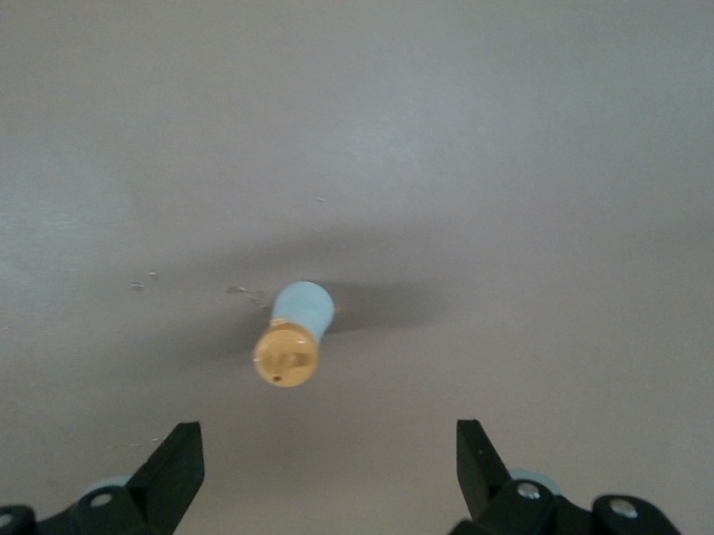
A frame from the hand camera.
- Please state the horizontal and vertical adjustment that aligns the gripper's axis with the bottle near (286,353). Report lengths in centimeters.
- 5.1 centimeters to the left; 3.7 centimeters down
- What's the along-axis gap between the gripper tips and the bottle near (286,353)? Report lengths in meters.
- 0.206 meters
